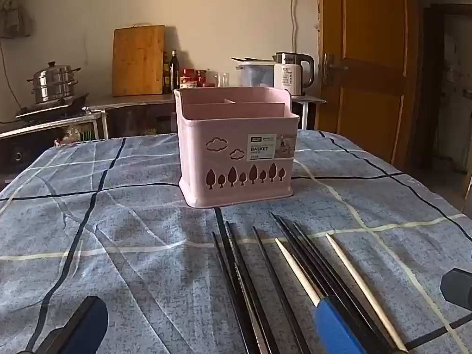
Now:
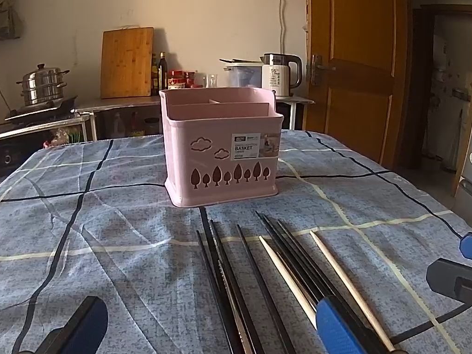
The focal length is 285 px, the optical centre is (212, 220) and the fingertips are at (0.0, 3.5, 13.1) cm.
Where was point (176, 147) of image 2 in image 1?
[191, 147]
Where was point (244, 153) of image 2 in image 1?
[260, 154]
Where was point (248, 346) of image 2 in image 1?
[265, 351]
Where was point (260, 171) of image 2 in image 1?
[275, 172]
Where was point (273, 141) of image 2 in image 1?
[289, 142]
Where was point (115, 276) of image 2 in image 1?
[130, 277]
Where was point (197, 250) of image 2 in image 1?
[213, 252]
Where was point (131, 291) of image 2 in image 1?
[146, 294]
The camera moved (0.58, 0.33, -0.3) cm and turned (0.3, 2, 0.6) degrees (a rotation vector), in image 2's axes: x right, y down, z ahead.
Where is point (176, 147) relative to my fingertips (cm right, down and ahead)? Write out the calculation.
Match in image 1: (191, 147)
Lens distortion: small
With the camera's turn undone = (191, 147) rotated by (-0.3, -2, -0.6) degrees = (180, 149)
Parallax in x = 180 - 176 = 4 px, too small to triangulate
Depth ≈ 32.4 cm
Right of the camera ≈ -4.3 cm
Down from the camera ≈ -8.4 cm
Offset = (right, down, depth) - fingertips = (-4.3, -8.4, 32.4) - (0.0, 3.5, 13.1) = (-4.3, -11.9, 19.3) cm
Between the fingers? no
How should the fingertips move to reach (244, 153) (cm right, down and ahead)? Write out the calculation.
Match in image 1: (260, 154)
Lens distortion: small
With the camera's turn undone = (260, 154) rotated by (-0.3, -2, -0.6) degrees = (249, 155)
Parallax in x = 249 - 244 = 5 px, too small to triangulate
Depth ≈ 34.7 cm
Right of the camera = (x - centre x) × depth / focal length = (244 - 212) × 34.7 / 285 = 3.9 cm
Down from the camera = (y - centre y) × depth / focal length = (153 - 220) × 34.7 / 285 = -8.2 cm
Offset = (right, down, depth) - fingertips = (3.9, -8.2, 34.7) - (0.0, 3.5, 13.1) = (3.9, -11.7, 21.6) cm
Between the fingers? no
